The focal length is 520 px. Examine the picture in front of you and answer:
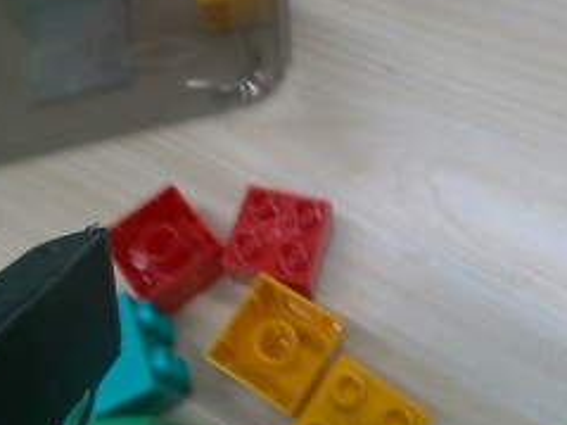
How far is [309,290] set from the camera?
0.172 meters

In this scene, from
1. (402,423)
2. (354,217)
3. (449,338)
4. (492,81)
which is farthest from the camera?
(492,81)

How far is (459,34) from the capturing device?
9.19 inches

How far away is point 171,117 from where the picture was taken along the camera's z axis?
227 millimetres

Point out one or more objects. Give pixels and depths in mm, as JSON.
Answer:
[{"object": "teal brick", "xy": [143, 362], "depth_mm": 152}]

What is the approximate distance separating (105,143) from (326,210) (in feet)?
0.355

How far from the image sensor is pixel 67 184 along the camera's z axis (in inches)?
8.74

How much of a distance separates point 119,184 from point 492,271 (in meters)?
0.151

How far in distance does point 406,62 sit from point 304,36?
5.0 centimetres

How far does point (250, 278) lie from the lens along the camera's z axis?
18.2 cm

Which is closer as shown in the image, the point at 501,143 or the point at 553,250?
the point at 553,250

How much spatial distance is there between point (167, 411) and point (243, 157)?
0.332ft

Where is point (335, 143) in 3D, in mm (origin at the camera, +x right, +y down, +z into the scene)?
(22, -29, 215)

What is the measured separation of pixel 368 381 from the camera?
0.150m

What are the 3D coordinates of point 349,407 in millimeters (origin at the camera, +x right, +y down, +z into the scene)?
(19, 56, 147)

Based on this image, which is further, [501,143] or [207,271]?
[501,143]

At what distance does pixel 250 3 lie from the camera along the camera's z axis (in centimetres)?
23.5

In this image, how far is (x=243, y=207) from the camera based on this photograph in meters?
0.185
